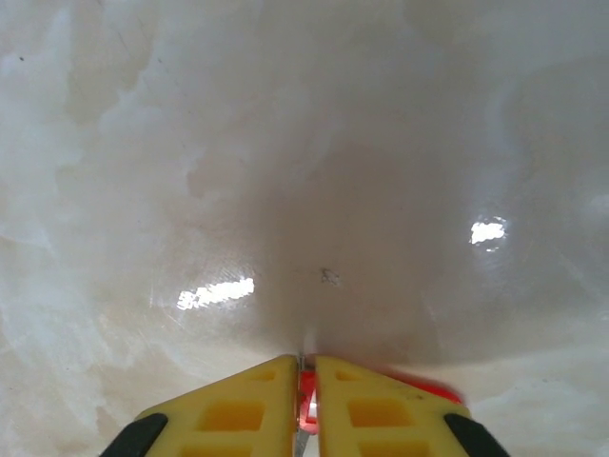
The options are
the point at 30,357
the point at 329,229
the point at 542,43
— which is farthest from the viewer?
the point at 30,357

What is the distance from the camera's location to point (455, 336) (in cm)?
9.0

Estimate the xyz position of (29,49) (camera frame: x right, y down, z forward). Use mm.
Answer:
(-56, -37, 75)

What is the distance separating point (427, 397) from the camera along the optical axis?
0.07 meters

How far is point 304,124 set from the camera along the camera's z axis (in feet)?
0.24

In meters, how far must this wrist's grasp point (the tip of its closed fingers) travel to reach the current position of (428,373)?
0.03

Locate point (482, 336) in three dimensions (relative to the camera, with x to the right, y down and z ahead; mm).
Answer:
(43, 25, 89)

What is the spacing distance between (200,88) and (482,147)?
5.6 centimetres

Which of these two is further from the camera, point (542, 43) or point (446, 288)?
point (446, 288)

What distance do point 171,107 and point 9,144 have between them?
0.04m

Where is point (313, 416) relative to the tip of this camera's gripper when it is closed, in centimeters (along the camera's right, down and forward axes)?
(0.2, 1.4, 0.7)

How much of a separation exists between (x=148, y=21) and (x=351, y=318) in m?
0.08

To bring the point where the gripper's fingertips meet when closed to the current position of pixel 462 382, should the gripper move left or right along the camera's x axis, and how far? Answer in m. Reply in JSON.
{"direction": "right", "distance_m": 0.040}

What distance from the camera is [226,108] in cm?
7.5

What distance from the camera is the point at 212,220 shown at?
0.09 meters

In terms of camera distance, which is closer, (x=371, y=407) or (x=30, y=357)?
(x=371, y=407)

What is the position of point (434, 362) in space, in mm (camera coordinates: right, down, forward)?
(33, 33, 94)

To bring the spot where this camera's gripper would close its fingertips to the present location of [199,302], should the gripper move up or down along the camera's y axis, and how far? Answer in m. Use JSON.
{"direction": "up", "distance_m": 0.017}

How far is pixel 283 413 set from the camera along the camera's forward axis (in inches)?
2.55

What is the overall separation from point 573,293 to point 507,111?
0.04m

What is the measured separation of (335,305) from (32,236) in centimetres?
7.9

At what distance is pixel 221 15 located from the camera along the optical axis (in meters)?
0.07

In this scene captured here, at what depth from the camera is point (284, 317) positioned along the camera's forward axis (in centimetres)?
9.4

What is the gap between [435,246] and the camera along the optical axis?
0.265 feet

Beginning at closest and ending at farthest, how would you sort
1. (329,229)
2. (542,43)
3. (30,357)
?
(542,43) → (329,229) → (30,357)
